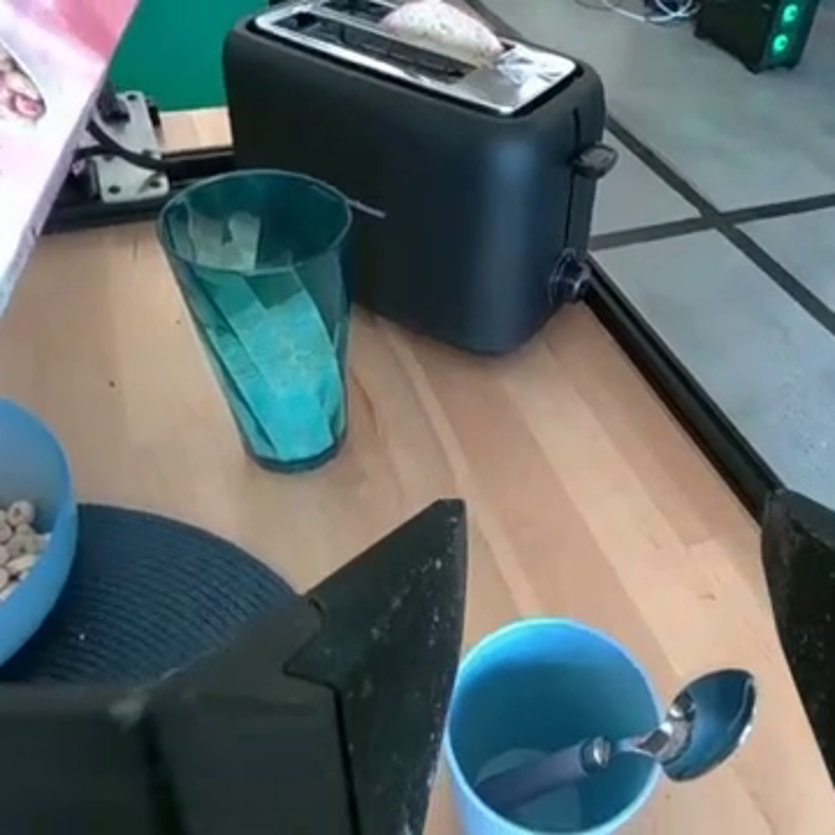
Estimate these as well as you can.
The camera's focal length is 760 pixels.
If you stuck a marker halfway between the black toaster and the cup, which side of the marker would the black toaster be on, left or right?
right

If the gripper must move toward the black toaster, should it shift left or right in this view?
left

Which vertical edge of the frame is the closest one to the cup, left or right?
left

